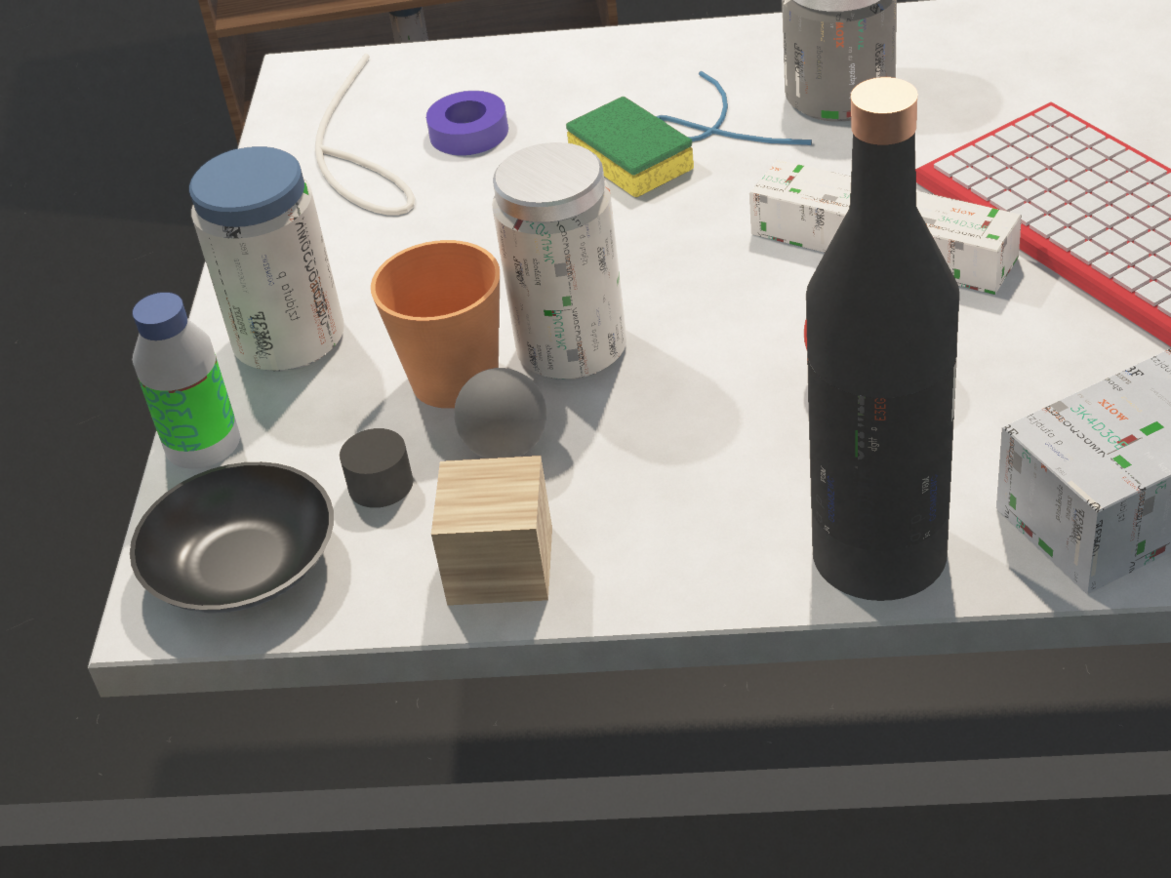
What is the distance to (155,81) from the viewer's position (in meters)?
2.835

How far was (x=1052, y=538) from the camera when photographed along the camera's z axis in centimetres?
99.7

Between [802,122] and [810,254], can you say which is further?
[802,122]

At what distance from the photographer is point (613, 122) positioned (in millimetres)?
1336

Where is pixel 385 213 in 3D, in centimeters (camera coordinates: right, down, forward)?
(-14.6, -16.5, 132.1)

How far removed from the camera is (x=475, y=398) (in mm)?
1082

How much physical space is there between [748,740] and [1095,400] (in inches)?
32.99

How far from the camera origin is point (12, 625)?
6.533 ft

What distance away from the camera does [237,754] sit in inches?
71.86

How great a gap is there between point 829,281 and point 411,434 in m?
0.355

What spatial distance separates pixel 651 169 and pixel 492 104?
159 mm

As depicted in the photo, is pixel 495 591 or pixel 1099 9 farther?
pixel 1099 9

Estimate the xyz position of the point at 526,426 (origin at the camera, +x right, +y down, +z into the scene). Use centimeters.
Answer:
(-3.5, -0.7, 108.3)

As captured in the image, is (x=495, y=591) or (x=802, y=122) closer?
(x=495, y=591)

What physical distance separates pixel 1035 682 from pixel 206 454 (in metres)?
0.975

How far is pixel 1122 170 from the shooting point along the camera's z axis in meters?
1.243

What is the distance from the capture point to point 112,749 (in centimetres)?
184.7
